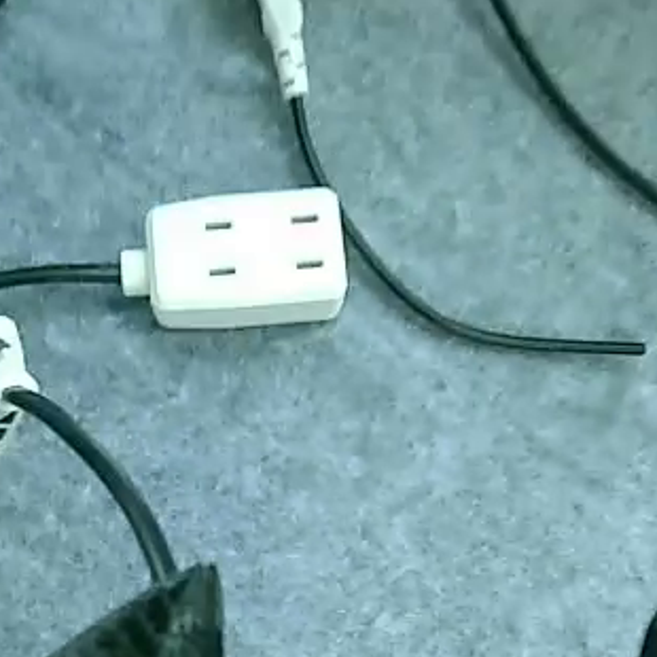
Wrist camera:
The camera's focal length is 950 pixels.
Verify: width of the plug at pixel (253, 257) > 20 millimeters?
yes
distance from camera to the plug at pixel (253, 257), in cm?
around 23.8 centimeters
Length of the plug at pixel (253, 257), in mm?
around 57 millimeters
